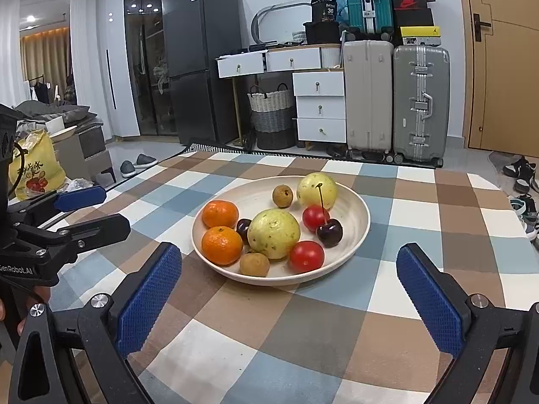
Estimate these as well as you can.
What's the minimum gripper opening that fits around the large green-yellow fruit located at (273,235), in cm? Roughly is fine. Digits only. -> 5
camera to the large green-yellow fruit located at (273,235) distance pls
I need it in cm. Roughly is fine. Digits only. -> 27
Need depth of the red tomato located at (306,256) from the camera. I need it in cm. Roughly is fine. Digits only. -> 26
